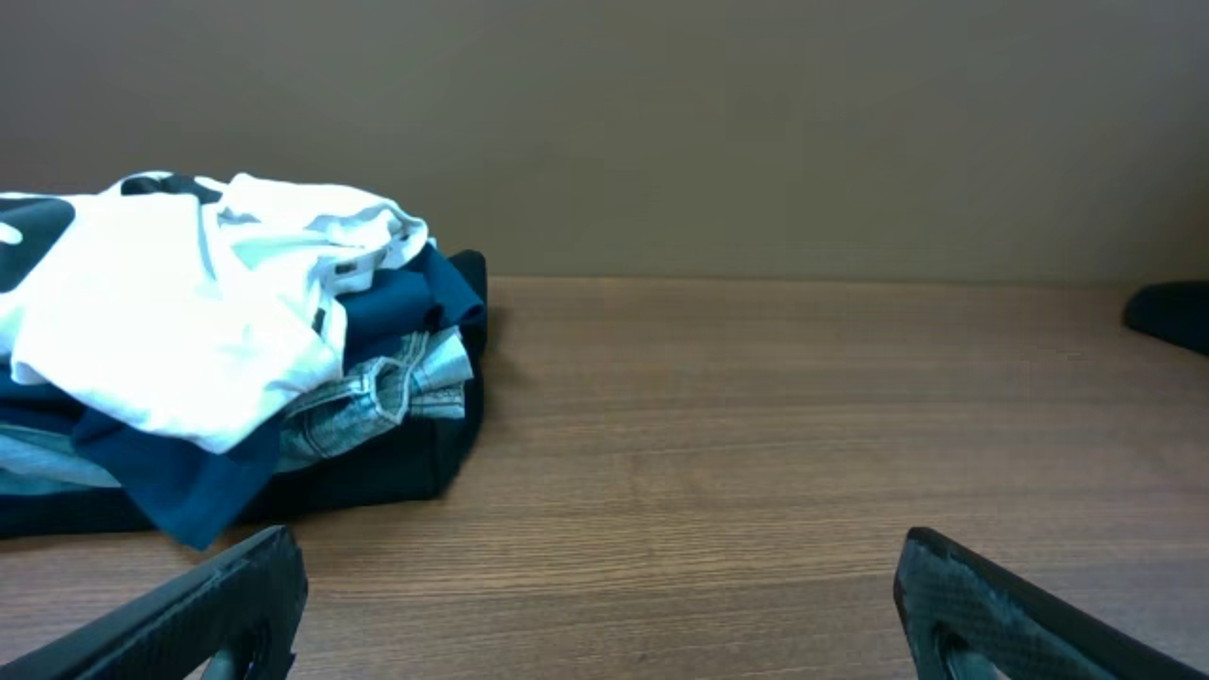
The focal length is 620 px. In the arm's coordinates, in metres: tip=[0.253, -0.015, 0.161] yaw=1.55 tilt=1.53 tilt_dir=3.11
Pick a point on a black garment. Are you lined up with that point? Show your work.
Black garment: at (401, 469)
Spot straight below the gripper: below the image
Offset right in the image ≈ -0.098 m
Offset up in the image ≈ 0.191 m
Image right, in the arm's axes = (cos(yaw), sin(yaw)) = (cos(1.55), sin(1.55)) = (0.021, 1.000)
Image up, in the arm's axes = (-sin(yaw), cos(yaw)) = (-1.000, 0.021)
Move = offset right · image right + offset up · image up = -0.098 · (0.021, 1.000) + 0.191 · (-1.000, 0.021) = (-0.193, -0.094) m
New position = tip + move = (0.253, -0.015) + (-0.193, -0.094) = (0.060, -0.109) m
Length of the move = √((-0.193)² + (-0.094)²) = 0.215 m
Lined up (within 0.02 m)? 0.215 ≥ 0.02, so no
